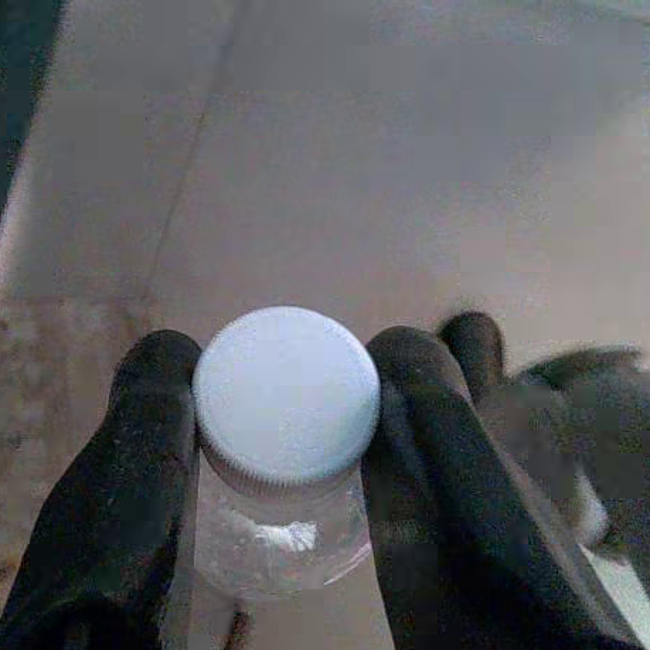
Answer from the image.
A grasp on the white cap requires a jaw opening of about 2.7 centimeters.
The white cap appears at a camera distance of 8.5 centimeters.
